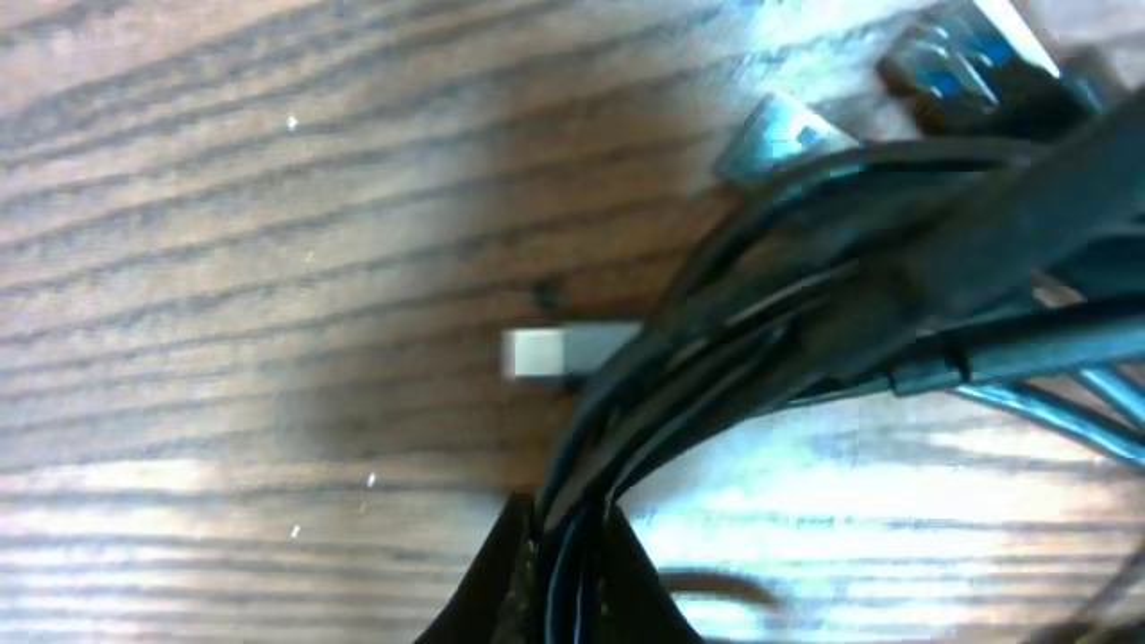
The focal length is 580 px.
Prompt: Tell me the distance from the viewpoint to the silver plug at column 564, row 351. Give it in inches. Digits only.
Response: 4

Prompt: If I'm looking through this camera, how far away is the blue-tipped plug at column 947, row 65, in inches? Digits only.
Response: 3

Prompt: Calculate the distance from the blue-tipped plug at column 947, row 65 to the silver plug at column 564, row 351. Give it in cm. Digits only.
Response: 6

